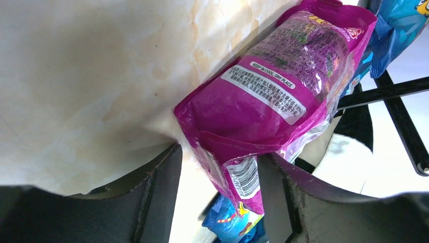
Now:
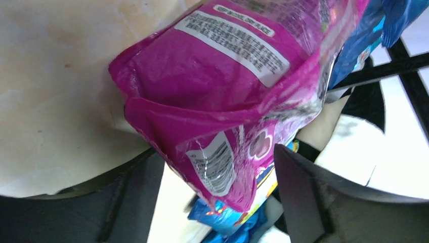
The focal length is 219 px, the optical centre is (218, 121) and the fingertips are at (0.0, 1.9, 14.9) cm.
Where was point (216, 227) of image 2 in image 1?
[222, 236]
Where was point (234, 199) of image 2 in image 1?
[258, 202]
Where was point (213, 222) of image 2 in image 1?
[222, 230]
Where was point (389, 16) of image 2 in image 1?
[376, 54]
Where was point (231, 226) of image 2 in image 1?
[237, 235]
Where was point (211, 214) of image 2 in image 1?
[222, 222]
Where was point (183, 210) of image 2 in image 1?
[197, 219]
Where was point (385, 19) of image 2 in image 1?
[373, 55]
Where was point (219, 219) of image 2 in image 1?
[228, 227]
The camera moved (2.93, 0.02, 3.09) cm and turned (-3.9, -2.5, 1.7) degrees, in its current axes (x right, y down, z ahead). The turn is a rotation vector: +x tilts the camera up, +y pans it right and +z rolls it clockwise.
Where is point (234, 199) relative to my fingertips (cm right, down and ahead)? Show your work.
In image 1: (258, 202)
Lens distortion: small
Without the rotation = (258, 202) rotated by (3.9, 2.5, -1.7) degrees = (269, 185)
Shift in x = 269 - 234 = 35 px
Pixels from centre = 269 - 218 = 51 px
Depth = (focal length × move right - pixels from centre × move ahead) / shift = (219 × 2.93 - 51 × 3.09) / 35 = (641.67 - 157.59) / 35 = 484.08 / 35 = 13.8 cm
Right of the camera = (x - centre x) × depth / focal length = (234 - 218) × 13.8 / 219 = 1.0 cm
Down from the camera = (y - centre y) × depth / focal length = (199 - 121) × 13.8 / 219 = 4.9 cm
Offset = (right, down, depth) - fingertips = (1.0, 4.9, 13.8) - (0.0, 1.9, 14.9) = (1.0, 3.0, -1.1) cm
Would the fingertips close on that exact spot? maybe
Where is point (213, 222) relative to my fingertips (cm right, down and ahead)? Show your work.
In image 1: (222, 230)
Lens distortion: small
Without the rotation = (222, 230) rotated by (3.9, 2.5, -1.7) degrees = (234, 212)
Shift in x = 234 - 213 = 21 px
Pixels from centre = 234 - 218 = 16 px
Depth = (focal length × move right - pixels from centre × move ahead) / shift = (219 × 2.93 - 16 × 3.09) / 21 = (641.67 - 49.44) / 21 = 592.23 / 21 = 28.2 cm
Right of the camera = (x - centre x) × depth / focal length = (213 - 218) × 28.2 / 219 = -0.6 cm
Down from the camera = (y - centre y) × depth / focal length = (222 - 121) × 28.2 / 219 = 13.0 cm
Offset = (right, down, depth) - fingertips = (-0.6, 13.0, 28.2) - (0.0, 1.9, 14.9) = (-0.6, 11.1, 13.3) cm
Would the fingertips close on that exact spot? no
